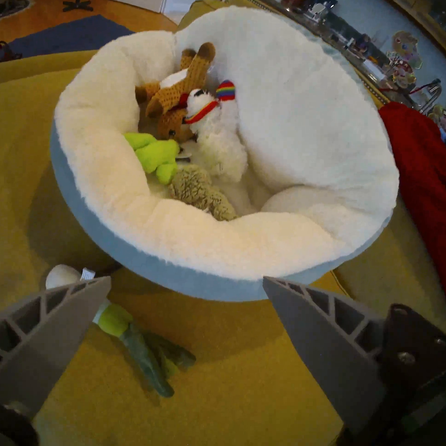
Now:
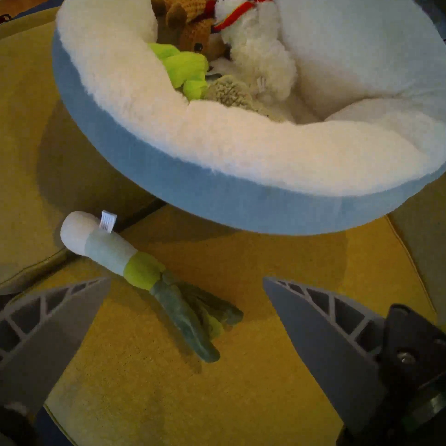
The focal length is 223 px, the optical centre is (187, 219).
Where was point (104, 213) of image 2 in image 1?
[85, 270]
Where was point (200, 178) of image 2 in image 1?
[158, 264]
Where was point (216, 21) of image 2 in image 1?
[187, 114]
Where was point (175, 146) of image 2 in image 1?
[141, 244]
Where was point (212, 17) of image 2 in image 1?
[184, 108]
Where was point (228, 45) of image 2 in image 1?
[196, 135]
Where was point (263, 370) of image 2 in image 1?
[213, 405]
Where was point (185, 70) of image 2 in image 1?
[158, 158]
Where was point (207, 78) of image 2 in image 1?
[177, 160]
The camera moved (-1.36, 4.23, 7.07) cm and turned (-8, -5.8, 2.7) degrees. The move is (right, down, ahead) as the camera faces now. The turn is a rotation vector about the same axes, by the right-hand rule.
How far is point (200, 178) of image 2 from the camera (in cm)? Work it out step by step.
In image 1: (158, 264)
Lens distortion: small
Without the rotation = (158, 264) rotated by (8, 5.8, -2.7) degrees = (182, 233)
Shift in y = 233 - 178 = 55 px
Pixels from centre = 233 - 219 = 14 px
Depth = (focal length · move down - pixels from centre · move ahead) / shift = (223 · 4.23 - 14 · 7.07) / 55 = (943.29 - 98.98) / 55 = 844.31 / 55 = 15.4 cm
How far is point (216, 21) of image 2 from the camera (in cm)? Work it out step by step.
In image 1: (187, 114)
Lens distortion: too large to triangulate
Depth by eye ≈ 26.3 cm
